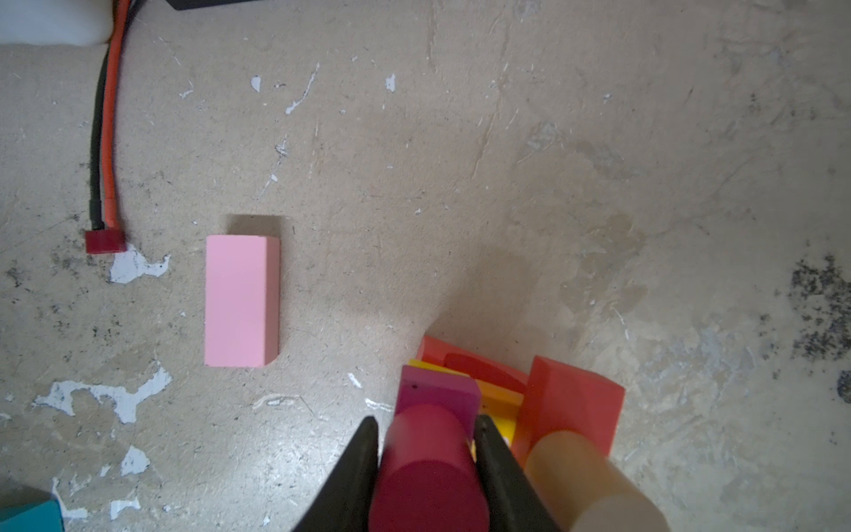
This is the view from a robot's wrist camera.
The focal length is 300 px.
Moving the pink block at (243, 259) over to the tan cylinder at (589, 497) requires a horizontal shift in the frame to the right.
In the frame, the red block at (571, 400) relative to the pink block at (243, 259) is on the right.
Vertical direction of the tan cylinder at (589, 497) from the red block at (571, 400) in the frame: down
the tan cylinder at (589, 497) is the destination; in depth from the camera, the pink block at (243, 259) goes closer
